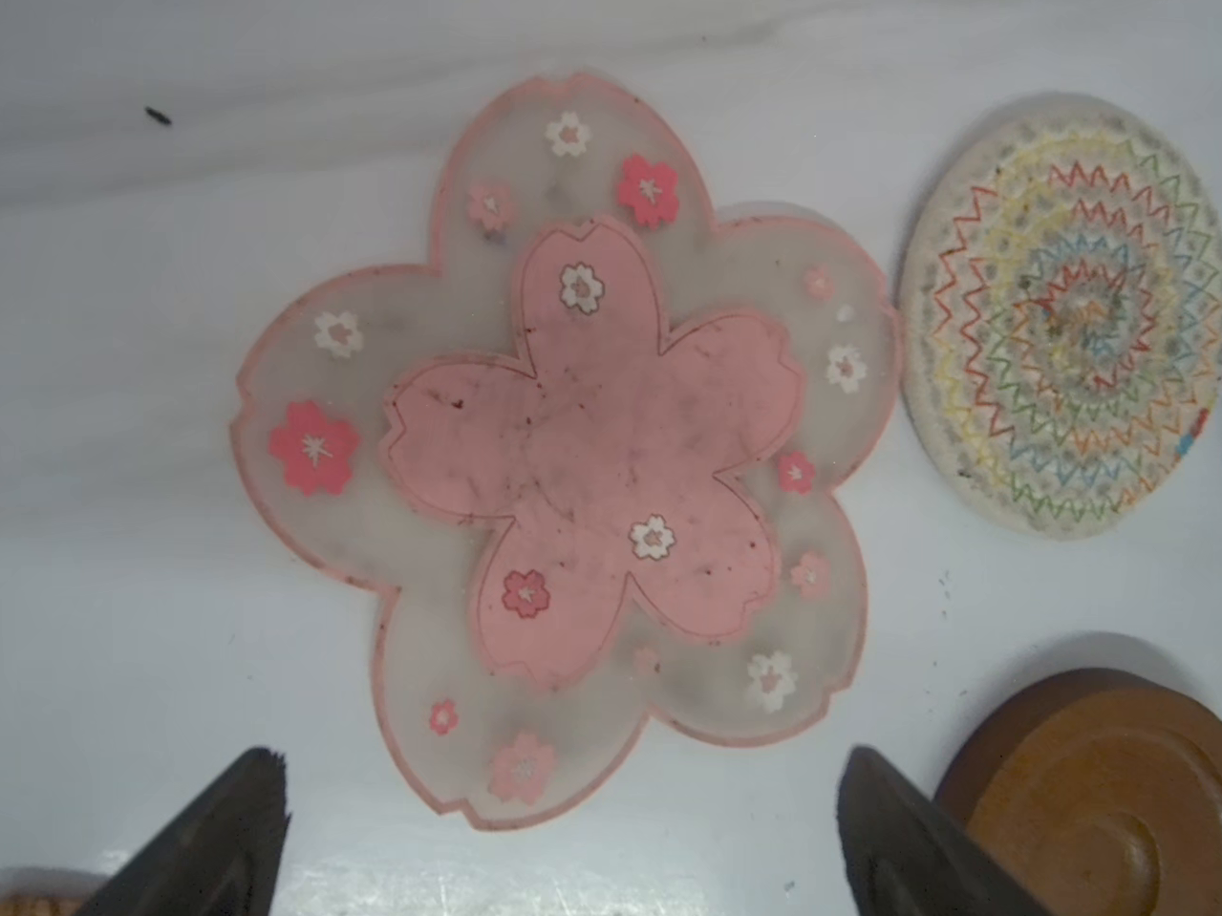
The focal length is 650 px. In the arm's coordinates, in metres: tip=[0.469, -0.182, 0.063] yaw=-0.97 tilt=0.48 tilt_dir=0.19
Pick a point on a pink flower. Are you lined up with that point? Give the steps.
Pink flower: pixel (576, 451)
Where the gripper would land: (508, 657)
Gap right in the picture ≈ 0.015 m
Gap up in the picture ≈ 0.043 m
Picture right, in the arm's axes = (cos(yaw), sin(yaw)) = (cos(-0.97), sin(-0.97)) = (0.565, -0.825)
Picture up, in the arm's axes = (-sin(yaw), cos(yaw)) = (0.825, 0.565)
Move = gap right · picture right + gap up · picture up = 0.015 · (0.565, -0.825) + 0.043 · (0.825, 0.565) = (0.044, 0.012) m
Goal = tip + move = (0.469, -0.182) + (0.044, 0.012) = (0.513, -0.170) m
Length of the move = √(0.044² + 0.012²) = 0.046 m
Lined up (within 0.02 m)? 0.046 ≥ 0.02, so no
